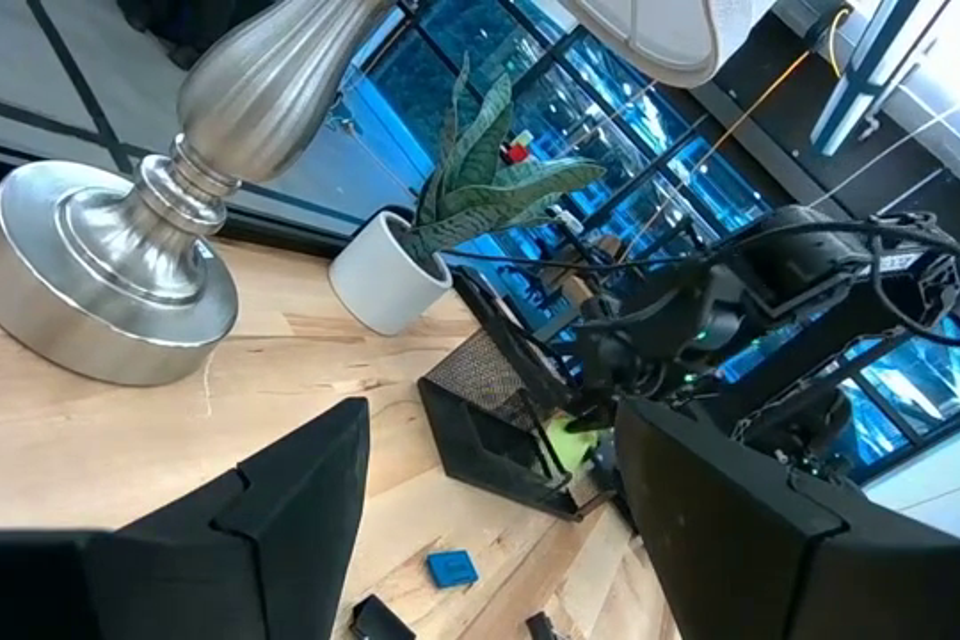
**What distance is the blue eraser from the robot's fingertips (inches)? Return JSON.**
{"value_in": 11.8}

